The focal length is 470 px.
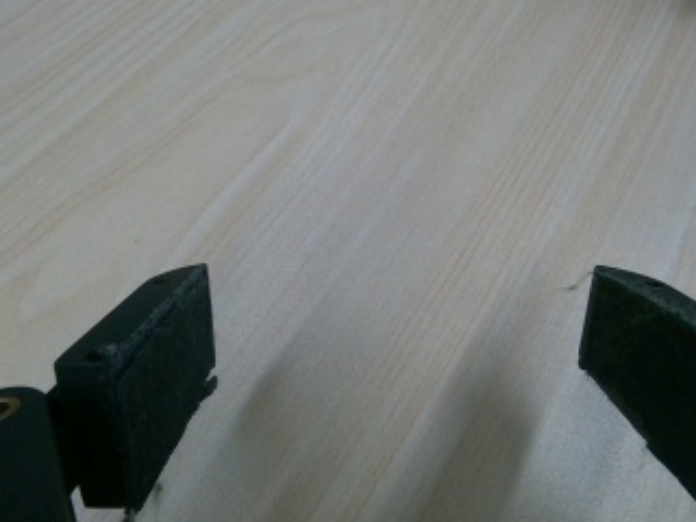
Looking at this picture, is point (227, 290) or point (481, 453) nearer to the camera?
point (481, 453)

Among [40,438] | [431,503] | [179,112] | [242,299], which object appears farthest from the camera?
[179,112]

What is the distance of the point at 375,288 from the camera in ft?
0.427

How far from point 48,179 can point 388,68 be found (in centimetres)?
11.8

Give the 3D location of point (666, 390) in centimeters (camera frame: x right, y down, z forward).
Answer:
(5.1, 2.1, 7.4)

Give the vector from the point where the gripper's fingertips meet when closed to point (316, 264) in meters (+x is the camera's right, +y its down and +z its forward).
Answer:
(-0.021, -0.007, 0.021)

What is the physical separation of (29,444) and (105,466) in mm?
14

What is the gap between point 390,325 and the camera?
0.125 meters

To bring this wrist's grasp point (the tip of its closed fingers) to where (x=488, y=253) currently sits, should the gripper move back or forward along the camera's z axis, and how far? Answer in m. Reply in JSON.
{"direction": "forward", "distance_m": 0.021}

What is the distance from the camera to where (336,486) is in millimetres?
109

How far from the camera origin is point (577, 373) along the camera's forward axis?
119mm

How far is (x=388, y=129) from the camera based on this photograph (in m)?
0.155

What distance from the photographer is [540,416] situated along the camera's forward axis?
0.114 m

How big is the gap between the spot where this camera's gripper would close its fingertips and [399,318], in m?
0.015

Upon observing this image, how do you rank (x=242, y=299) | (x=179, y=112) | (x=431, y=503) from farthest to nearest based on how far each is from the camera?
(x=179, y=112)
(x=242, y=299)
(x=431, y=503)

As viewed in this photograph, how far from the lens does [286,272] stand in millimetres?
133

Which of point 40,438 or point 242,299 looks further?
point 242,299

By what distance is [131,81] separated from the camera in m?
0.168

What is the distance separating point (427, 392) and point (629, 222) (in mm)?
80

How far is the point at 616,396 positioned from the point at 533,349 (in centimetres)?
3.6

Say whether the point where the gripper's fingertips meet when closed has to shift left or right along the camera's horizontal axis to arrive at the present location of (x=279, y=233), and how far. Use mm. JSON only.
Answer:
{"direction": "left", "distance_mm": 32}

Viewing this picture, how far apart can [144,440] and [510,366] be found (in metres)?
0.087

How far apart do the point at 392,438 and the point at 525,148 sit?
99 millimetres

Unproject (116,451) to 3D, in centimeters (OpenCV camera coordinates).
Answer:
(-3.2, 2.7, 6.6)

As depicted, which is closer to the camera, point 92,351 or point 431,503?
point 92,351

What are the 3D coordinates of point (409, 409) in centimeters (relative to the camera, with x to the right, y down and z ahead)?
(1.5, 3.7, 11.6)

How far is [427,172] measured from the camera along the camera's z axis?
0.483ft
